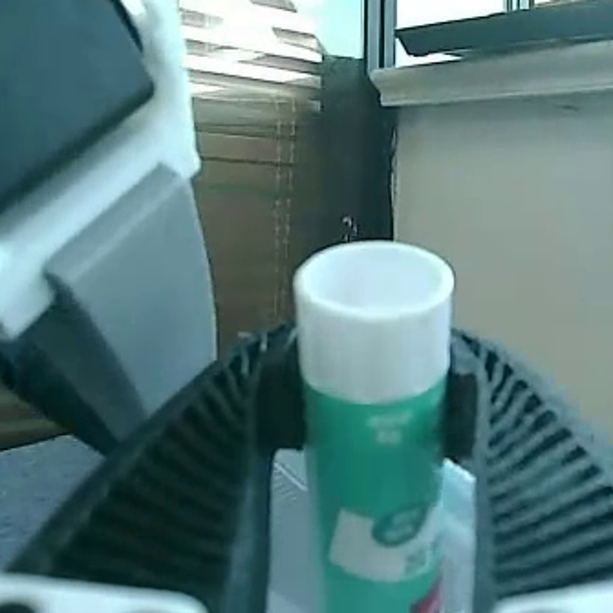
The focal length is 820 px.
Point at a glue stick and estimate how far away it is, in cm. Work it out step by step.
Location: (355, 348)
Opposite edges: (308, 432), (441, 432)
Size in pixels = 441 - 308 = 133 px
Real size ≈ 1.8 cm
Distance = focal length * real size / size in pixels = 820 * 1.8 / 133 = 11.1 cm
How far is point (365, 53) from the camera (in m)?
0.655
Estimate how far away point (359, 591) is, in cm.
11.9
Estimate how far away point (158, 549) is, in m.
0.082
